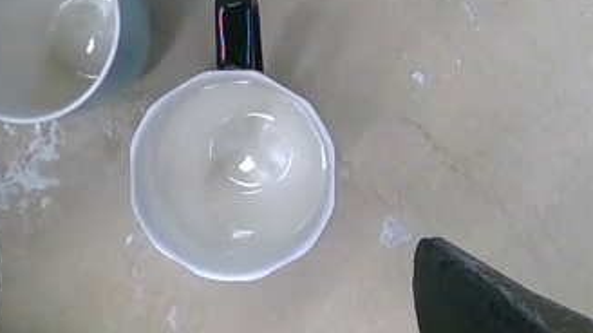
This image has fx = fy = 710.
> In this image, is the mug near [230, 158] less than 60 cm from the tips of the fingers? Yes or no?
Yes
